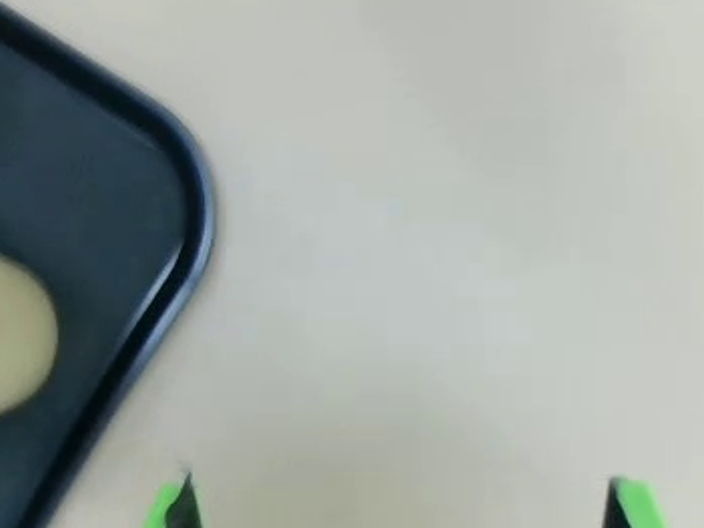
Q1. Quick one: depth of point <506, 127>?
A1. Its depth is about 31.7 cm.

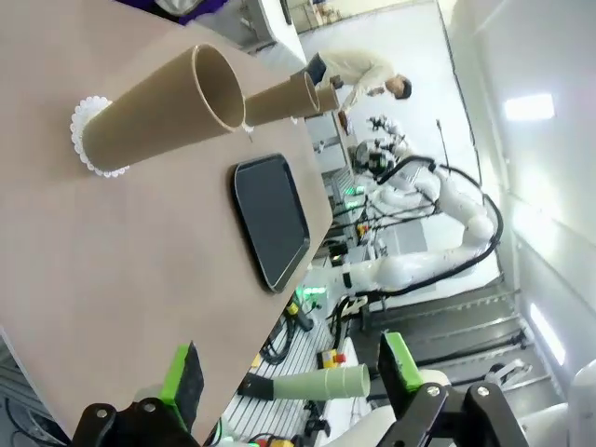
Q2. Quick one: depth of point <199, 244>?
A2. Its depth is about 46.1 cm.

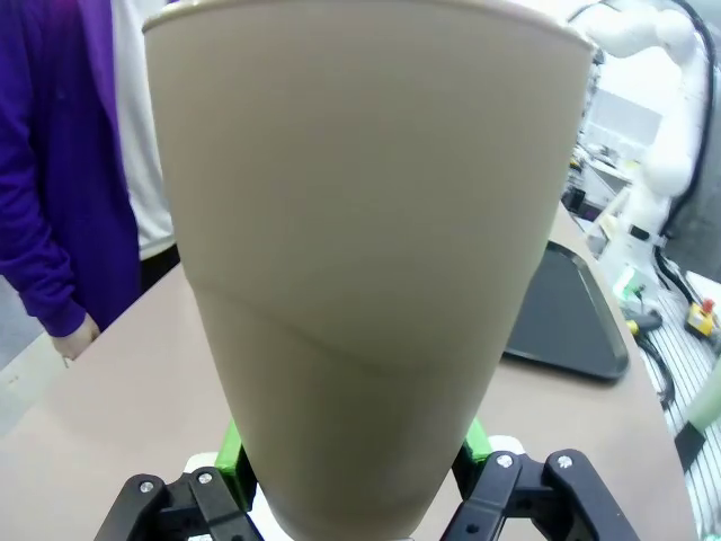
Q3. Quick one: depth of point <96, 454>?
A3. Its depth is about 23.2 cm.

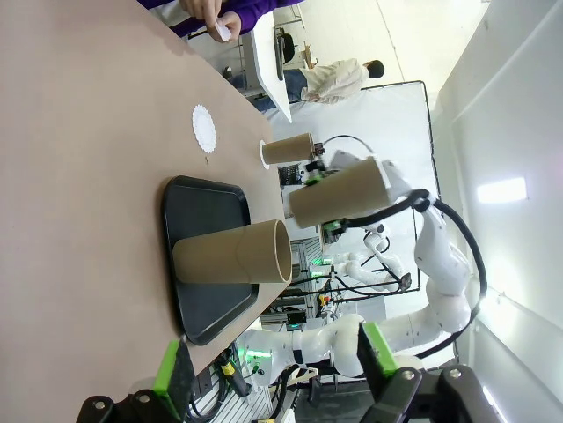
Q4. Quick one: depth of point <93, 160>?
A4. Its depth is about 30.6 cm.

